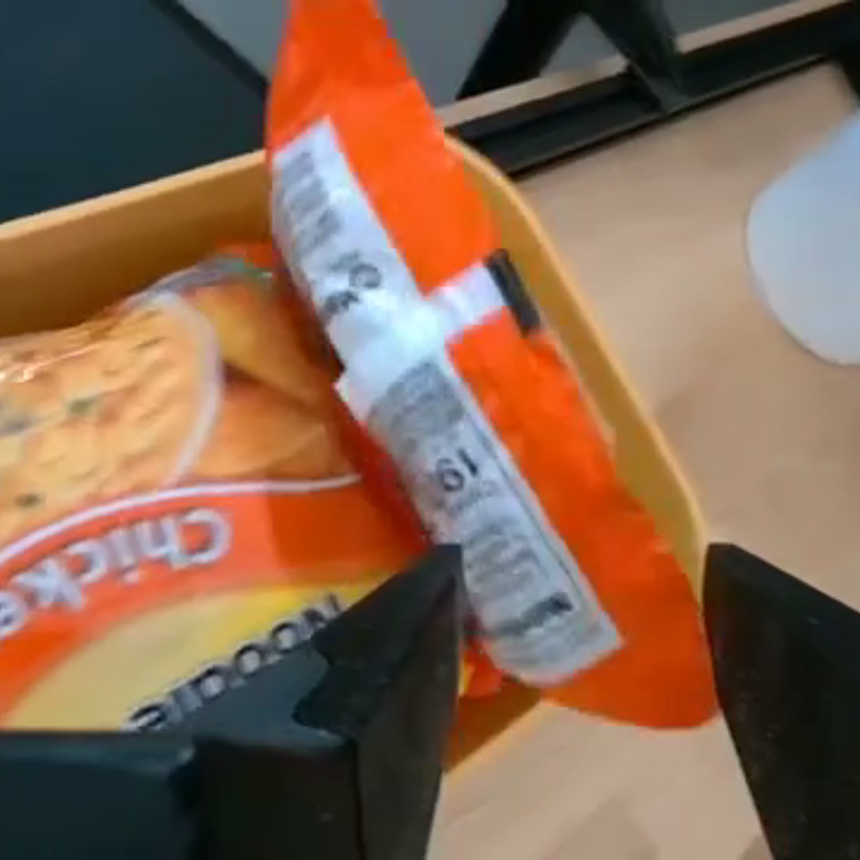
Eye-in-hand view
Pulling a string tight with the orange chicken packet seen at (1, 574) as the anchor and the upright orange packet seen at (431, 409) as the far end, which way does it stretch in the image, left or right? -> Right
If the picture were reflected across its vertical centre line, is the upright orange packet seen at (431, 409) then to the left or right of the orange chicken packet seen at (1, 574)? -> Left
